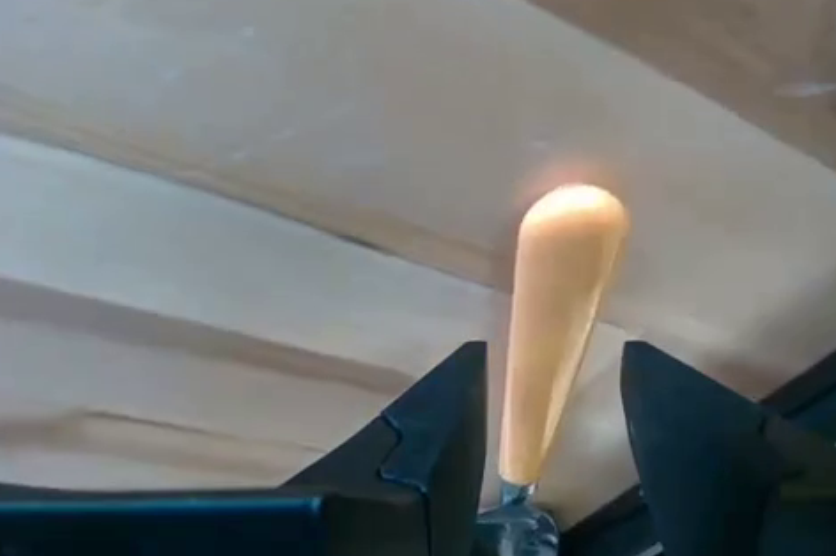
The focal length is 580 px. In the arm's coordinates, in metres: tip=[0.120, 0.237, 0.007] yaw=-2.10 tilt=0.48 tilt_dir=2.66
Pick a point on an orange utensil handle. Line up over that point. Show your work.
Orange utensil handle: at (562, 300)
Where the gripper would land: (550, 311)
Error right in the image ≈ 0.002 m
Error up in the image ≈ 0.003 m
Image right, in the arm's axes = (cos(yaw), sin(yaw)) = (cos(-2.10), sin(-2.10)) = (-0.505, -0.863)
Image up, in the arm's axes = (-sin(yaw), cos(yaw)) = (0.863, -0.505)
Move = error right * image right + error up * image up = 0.002 * (-0.505, -0.863) + 0.003 * (0.863, -0.505) = (0.002, -0.003) m
New position = tip + move = (0.120, 0.237) + (0.002, -0.003) = (0.122, 0.234) m
Distance to move = sqrt(0.002^2 + (-0.003)^2) = 0.004 m
Lined up before moving (within 0.02 m)? 0.004 < 0.02, so yes
